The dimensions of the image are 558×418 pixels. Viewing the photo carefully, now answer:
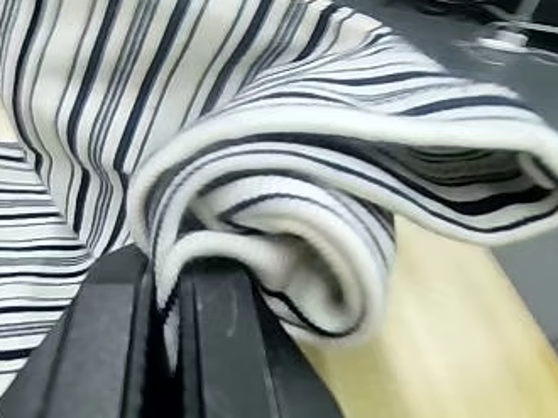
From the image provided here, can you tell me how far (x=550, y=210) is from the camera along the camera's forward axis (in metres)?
0.088

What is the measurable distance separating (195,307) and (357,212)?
0.029 m

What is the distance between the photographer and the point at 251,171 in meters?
0.080

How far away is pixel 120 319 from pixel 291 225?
0.029 m

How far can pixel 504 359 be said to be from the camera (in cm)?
22.2

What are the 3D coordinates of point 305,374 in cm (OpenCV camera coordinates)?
(0.3, 2.0, 6.3)

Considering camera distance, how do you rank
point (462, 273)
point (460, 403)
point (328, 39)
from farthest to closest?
point (462, 273) → point (460, 403) → point (328, 39)

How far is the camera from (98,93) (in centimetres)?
14.9

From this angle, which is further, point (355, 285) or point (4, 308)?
point (4, 308)

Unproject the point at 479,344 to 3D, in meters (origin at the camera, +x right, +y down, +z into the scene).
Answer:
(0.079, 0.055, 0.224)

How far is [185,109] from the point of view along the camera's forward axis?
0.458 ft

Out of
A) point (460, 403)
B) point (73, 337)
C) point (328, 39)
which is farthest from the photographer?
point (460, 403)

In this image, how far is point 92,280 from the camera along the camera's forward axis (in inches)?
2.73

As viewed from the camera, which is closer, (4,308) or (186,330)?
(186,330)

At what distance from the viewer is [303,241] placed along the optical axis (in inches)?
3.18

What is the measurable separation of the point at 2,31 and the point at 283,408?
151 mm

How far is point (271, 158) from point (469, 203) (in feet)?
0.109

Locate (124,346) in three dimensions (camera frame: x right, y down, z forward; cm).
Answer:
(-1.9, 1.7, 6.1)

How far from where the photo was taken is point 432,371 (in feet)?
0.667

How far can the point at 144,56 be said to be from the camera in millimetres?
140

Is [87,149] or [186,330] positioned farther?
[87,149]

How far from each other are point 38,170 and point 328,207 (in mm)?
126

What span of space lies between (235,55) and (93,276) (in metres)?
0.082
